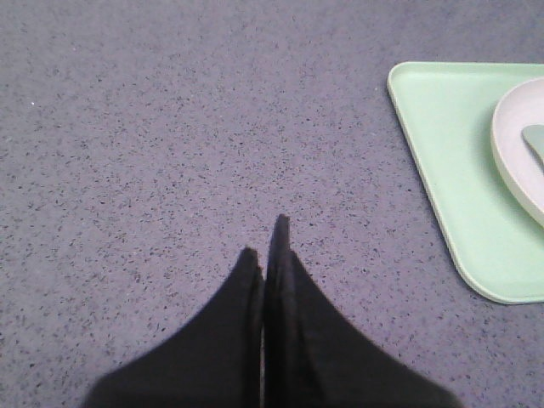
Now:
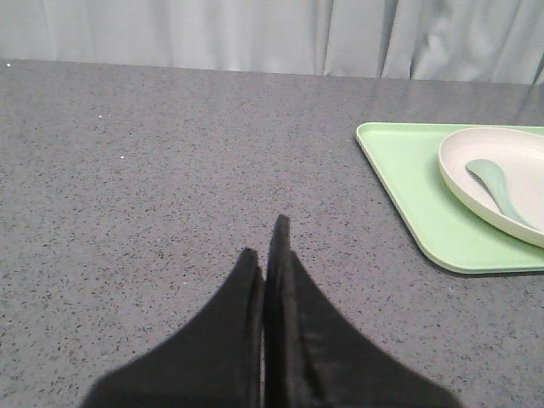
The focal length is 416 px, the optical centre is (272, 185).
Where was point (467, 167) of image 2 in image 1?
[523, 135]
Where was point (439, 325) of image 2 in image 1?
[468, 374]
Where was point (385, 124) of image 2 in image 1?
[425, 63]
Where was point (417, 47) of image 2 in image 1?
out of view
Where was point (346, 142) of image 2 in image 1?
[374, 90]
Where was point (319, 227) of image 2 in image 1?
[332, 230]
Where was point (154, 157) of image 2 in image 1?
[131, 120]
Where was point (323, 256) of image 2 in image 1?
[335, 275]
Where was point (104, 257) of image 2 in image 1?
[68, 281]
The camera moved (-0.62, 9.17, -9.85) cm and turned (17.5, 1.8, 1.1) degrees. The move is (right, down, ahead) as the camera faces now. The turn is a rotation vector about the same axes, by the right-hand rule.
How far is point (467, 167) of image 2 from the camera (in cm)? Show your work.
Match in image 1: (523, 135)
Lens distortion: small
Without the rotation = (523, 135) rotated by (-17.5, -1.8, -1.1) degrees = (508, 258)
Shift in y = 258 - 167 = 91 px
Pixels from centre = 258 - 185 = 73 px
Depth = (focal length × move down - pixels from centre × move ahead) / shift = (416 × 9.17 - 73 × (-9.85)) / 91 = (3814.72 - (-719.05)) / 91 = 4533.77 / 91 = 49.8 cm
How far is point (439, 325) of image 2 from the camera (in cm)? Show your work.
Match in image 1: (468, 374)
Lens distortion: small
Without the rotation = (468, 374) rotated by (-17.5, -1.8, -1.1) degrees = (499, 548)
Shift in y = 548 - 325 = 223 px
Pixels from centre = 548 - 185 = 363 px
Depth = (focal length × move down - pixels from centre × move ahead) / shift = (416 × 9.17 - 363 × (-9.85)) / 223 = (3814.72 - (-3575.55)) / 223 = 7390.27 / 223 = 33.1 cm
